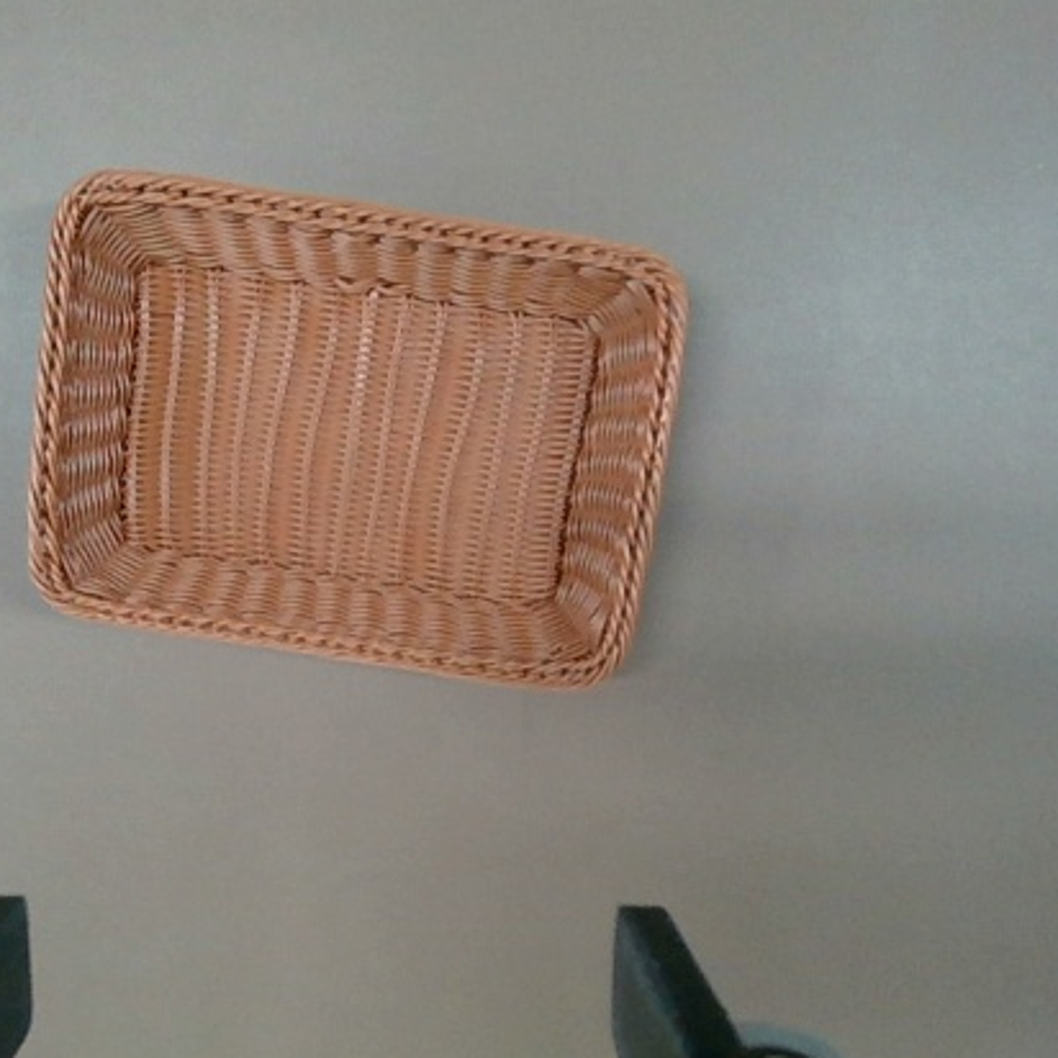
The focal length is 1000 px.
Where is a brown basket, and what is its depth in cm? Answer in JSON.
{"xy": [358, 430], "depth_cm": 59.9}
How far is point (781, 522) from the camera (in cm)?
61.0
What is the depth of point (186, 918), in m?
0.665
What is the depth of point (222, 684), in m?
0.635
